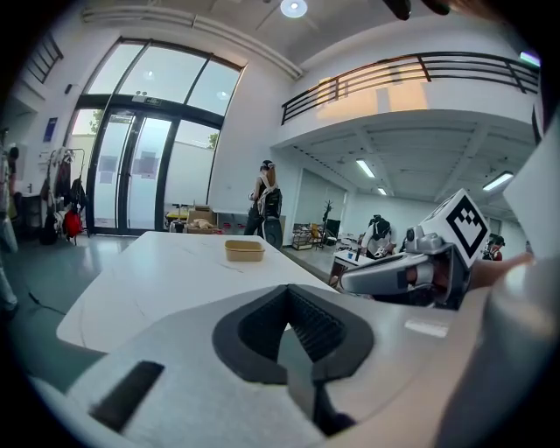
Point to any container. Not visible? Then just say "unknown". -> (244, 250)
